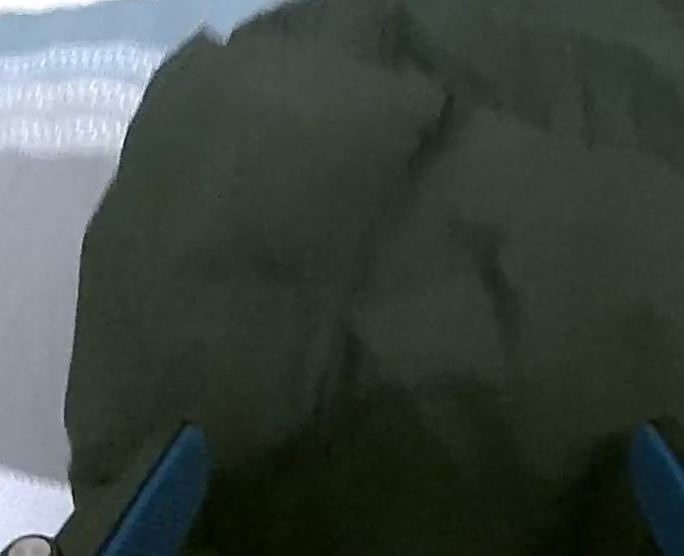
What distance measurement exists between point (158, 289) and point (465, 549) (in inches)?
4.06

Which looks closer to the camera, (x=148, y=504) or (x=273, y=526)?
(x=148, y=504)

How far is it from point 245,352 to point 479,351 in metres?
0.057

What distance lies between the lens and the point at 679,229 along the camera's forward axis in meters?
0.139

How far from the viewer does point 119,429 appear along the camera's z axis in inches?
6.15

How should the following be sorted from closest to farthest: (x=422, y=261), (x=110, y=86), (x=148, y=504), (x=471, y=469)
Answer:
(x=148, y=504) → (x=471, y=469) → (x=422, y=261) → (x=110, y=86)

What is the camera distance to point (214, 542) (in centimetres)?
14.5

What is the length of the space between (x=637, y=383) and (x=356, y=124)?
0.100 m

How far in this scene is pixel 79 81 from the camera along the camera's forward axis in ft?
1.003

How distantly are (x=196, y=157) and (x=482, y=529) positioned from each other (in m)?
0.125

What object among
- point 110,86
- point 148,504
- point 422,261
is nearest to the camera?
point 148,504

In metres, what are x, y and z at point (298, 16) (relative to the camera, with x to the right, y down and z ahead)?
(-0.019, -0.103, 0.231)

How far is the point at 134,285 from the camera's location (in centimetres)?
16.8

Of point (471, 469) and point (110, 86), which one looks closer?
point (471, 469)

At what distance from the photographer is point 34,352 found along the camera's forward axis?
24.6 cm

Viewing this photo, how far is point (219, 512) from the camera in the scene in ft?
0.478

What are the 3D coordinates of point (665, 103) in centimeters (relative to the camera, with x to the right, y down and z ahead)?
(12.1, -6.6, 20.3)

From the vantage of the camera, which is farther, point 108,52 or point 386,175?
point 108,52

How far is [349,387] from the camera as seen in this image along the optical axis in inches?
5.73

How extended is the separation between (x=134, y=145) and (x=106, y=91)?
136 mm

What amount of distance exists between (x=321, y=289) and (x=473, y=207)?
0.044 meters

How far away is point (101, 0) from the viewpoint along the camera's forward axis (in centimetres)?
33.6

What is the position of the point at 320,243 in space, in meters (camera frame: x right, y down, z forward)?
(-0.006, -0.009, 0.159)
